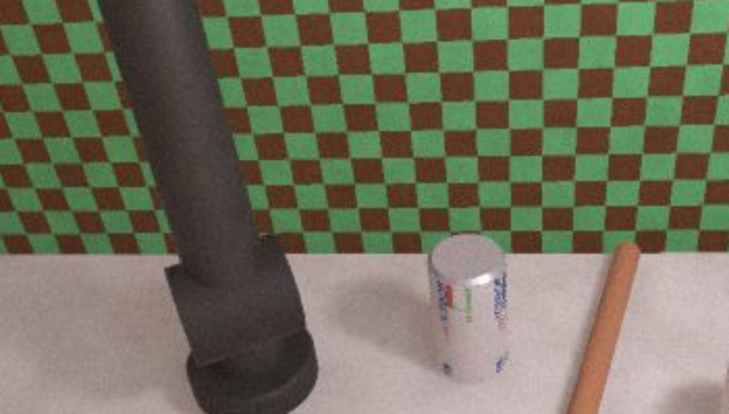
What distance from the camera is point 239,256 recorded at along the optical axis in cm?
78.4

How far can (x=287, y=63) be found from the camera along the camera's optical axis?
4.068 ft

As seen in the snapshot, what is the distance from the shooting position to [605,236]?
1344 mm

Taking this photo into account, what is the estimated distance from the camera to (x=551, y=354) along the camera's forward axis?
87.7cm

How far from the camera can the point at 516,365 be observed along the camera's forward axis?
2.861 ft

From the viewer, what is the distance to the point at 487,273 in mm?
792

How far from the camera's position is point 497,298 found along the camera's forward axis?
31.83 inches

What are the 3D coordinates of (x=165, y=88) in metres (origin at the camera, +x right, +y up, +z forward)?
(-0.142, 0.084, 0.710)

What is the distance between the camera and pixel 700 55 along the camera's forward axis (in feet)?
3.804

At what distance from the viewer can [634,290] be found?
0.931 m
